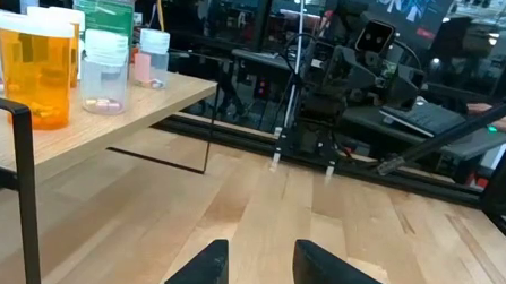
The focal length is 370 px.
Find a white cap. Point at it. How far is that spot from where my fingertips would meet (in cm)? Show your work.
Where the fingertips would meet: pixel (261, 260), depth ≈ 11.0 cm
White cap: pixel (154, 39), depth ≈ 41.8 cm
Forward = object depth − fingertip depth = 41.8 − 11.0 = 30.8 cm
Right of the fingertips ≈ -9.3 cm
Down from the fingertips ≈ -19.9 cm
Total distance = √(forward² + right² + down²) = √(30.8² + (-9.3)² + (-19.9)²) = 37.8 cm
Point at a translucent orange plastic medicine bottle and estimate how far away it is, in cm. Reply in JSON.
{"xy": [34, 37], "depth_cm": 24.0}
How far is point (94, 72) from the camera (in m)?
0.323
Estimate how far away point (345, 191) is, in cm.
66.0
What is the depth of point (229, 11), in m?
1.996
